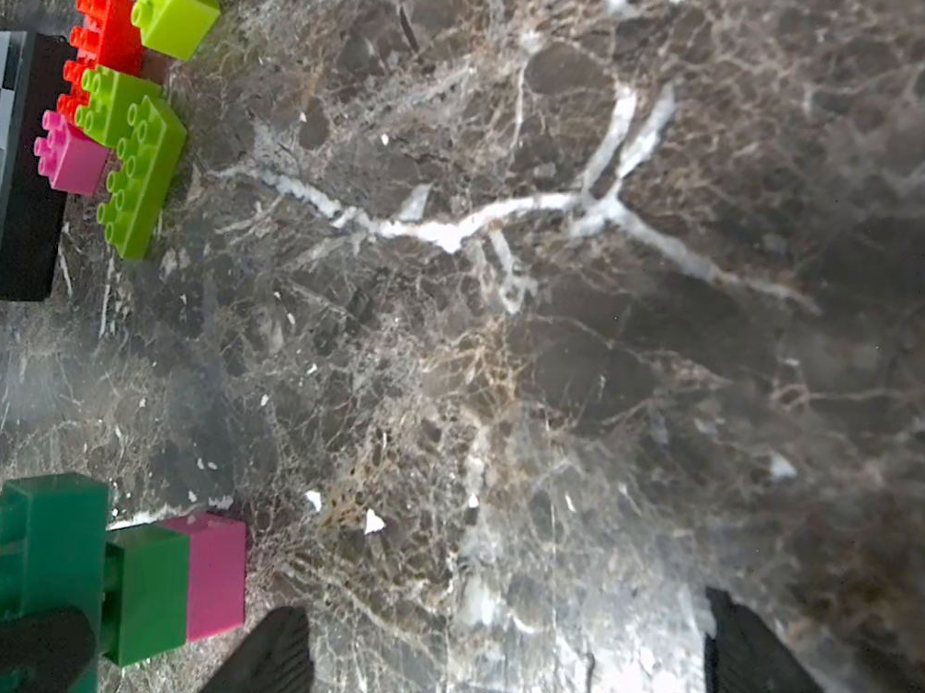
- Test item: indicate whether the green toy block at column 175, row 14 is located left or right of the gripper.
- left
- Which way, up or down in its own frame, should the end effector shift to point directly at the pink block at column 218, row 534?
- down
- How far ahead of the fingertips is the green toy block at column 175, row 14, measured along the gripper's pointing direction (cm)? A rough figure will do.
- 21 cm
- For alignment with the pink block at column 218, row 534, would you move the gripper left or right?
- left
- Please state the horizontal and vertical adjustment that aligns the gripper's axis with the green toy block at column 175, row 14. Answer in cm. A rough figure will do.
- 14 cm left, 6 cm up
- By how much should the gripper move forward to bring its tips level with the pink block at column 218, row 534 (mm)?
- 85 mm
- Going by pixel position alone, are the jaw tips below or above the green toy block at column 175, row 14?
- below
